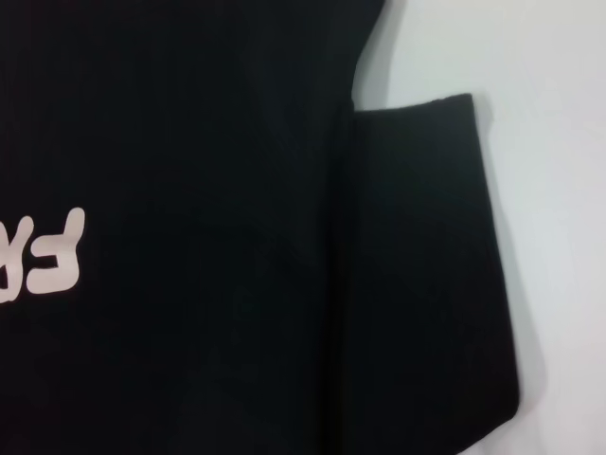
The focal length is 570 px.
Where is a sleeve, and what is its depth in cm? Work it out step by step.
Position in the image: (428, 386)
Opposite edges: (338, 282), (501, 272)
Span in pixels = √((501 − 338)² + (282 − 272)²) = 163 px
True span ≈ 6.7 cm
Distance = focal length × true span ÷ span in pixels = 570 × 6.7 ÷ 163 = 23.4 cm
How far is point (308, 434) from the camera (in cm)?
23.7
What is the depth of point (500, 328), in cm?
22.2
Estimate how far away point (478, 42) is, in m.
0.258
